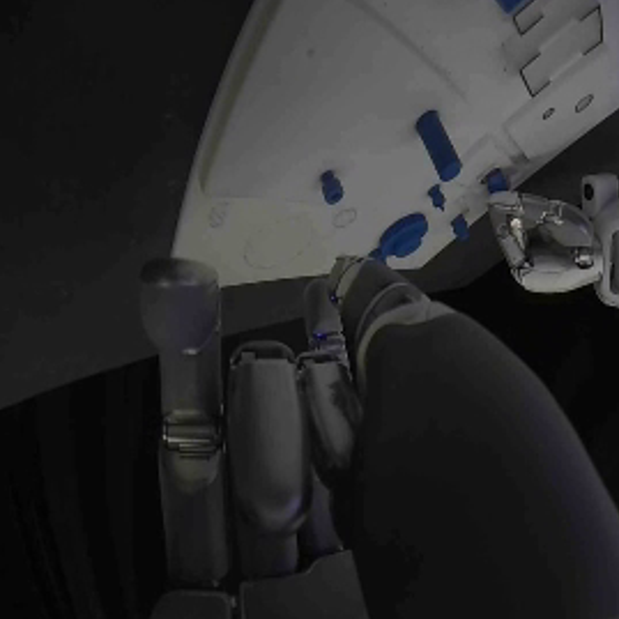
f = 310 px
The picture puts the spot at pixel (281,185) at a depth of 193 mm.
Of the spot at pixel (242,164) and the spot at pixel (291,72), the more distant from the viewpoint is the spot at pixel (242,164).
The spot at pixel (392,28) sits 131 mm from the camera.
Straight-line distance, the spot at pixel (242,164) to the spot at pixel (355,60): 72 mm.
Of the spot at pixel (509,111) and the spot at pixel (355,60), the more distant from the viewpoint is the spot at pixel (509,111).
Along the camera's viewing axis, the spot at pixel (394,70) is 146 mm out.
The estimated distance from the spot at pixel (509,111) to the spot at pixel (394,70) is 144 mm.
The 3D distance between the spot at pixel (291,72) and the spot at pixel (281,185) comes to 66 mm.
